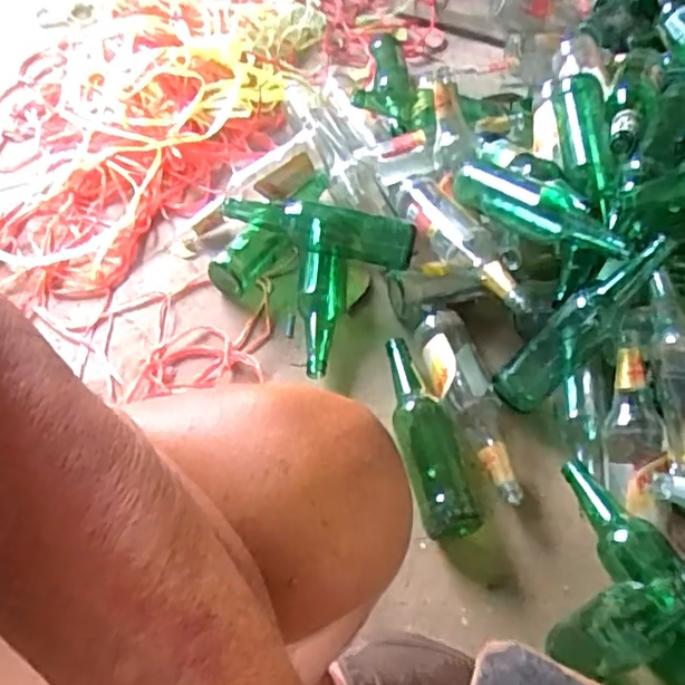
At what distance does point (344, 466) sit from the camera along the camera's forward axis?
0.928 feet

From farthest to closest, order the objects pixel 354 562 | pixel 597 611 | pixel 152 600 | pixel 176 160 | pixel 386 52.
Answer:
pixel 386 52
pixel 176 160
pixel 597 611
pixel 354 562
pixel 152 600

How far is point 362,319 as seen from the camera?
1.024 meters

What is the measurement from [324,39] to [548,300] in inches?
31.68

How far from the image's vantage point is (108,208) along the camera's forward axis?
1.118 metres

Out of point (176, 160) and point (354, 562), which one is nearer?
point (354, 562)

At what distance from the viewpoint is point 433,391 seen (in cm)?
89.0

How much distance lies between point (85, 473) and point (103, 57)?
1313mm

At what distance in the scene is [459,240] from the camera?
38.70 inches

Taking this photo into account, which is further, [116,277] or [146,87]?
[146,87]

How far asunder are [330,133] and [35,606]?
1.001 m

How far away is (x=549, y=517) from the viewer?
2.797 ft

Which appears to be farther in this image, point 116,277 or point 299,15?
point 299,15

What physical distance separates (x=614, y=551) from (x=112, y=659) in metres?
0.642

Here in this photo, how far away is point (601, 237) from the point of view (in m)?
0.839

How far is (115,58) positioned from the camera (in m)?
1.317

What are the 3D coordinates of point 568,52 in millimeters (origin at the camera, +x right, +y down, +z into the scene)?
(371, -476, 1168)

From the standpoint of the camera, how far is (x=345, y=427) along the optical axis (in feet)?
0.962

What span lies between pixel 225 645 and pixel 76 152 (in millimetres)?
1135

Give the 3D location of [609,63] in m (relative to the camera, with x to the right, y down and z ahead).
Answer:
(0.463, -0.484, 1.232)

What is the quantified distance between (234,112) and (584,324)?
74.0cm

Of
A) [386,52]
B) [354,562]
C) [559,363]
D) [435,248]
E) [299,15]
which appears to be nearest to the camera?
[354,562]

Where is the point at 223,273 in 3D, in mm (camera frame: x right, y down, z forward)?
(-170, -98, 999)
